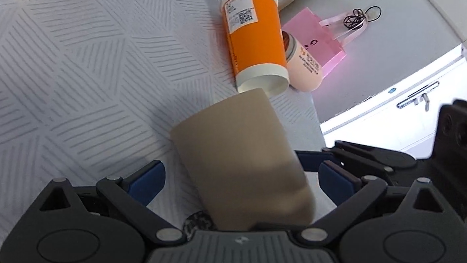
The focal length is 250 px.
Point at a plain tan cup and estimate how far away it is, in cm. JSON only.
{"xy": [240, 156], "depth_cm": 13.4}
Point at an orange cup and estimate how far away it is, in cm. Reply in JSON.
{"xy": [257, 40], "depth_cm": 25.8}
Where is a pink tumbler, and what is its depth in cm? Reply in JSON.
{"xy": [303, 63], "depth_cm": 35.0}
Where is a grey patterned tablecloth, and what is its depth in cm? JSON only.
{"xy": [71, 50], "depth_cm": 14.4}
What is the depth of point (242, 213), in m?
0.133
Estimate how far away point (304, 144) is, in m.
0.346
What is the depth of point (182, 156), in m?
0.151
